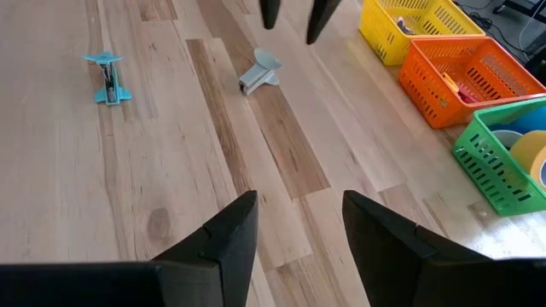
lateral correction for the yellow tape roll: 21.9cm right
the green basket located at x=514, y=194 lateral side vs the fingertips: Right
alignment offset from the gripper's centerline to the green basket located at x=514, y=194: 21.8cm right; 7.6cm down
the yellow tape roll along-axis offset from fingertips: 14.2cm
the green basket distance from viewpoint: 26.6cm
